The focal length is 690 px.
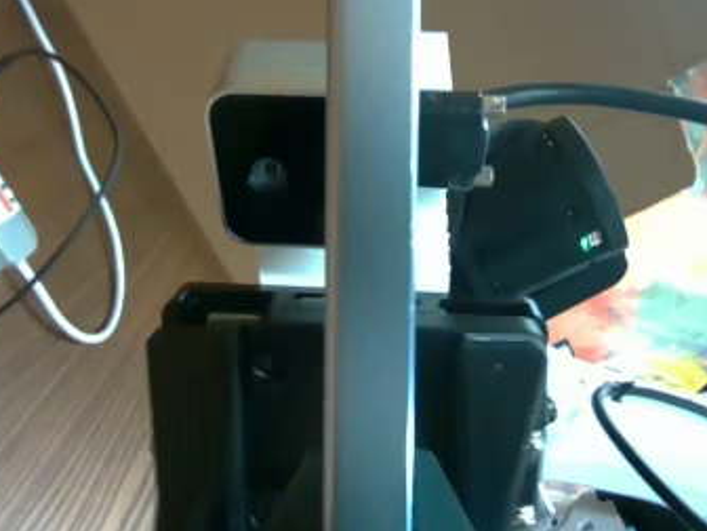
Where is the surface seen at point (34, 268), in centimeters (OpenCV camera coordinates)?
(-26.6, 0.2, 57.6)

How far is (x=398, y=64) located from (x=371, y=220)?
0.015 metres

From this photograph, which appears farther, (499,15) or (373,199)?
(499,15)

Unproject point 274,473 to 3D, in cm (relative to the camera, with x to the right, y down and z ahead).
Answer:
(-1.7, 4.6, 15.3)

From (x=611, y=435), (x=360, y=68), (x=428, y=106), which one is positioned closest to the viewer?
(x=360, y=68)

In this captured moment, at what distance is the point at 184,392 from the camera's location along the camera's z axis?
14.5cm

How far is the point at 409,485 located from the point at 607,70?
0.894 metres

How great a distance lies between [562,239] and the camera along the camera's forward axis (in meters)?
0.233

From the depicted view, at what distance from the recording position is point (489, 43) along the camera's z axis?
84.0 cm

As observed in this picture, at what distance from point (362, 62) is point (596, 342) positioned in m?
2.995

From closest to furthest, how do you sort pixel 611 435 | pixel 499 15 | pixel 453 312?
pixel 453 312
pixel 611 435
pixel 499 15

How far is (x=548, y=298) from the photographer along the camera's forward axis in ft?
0.842

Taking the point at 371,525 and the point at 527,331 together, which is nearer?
the point at 371,525

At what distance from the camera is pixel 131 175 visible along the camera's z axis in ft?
2.714

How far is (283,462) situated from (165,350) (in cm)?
3.6

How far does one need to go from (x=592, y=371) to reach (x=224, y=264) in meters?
0.706

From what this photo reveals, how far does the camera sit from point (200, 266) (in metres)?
0.907

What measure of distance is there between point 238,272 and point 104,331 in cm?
37.7

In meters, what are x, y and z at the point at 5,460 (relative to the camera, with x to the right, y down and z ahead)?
(-0.232, 0.130, 0.463)

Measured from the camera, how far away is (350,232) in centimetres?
6.5

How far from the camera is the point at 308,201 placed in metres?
0.156

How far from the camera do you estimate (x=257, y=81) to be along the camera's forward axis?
0.139 meters

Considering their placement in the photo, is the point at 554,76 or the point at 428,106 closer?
the point at 428,106
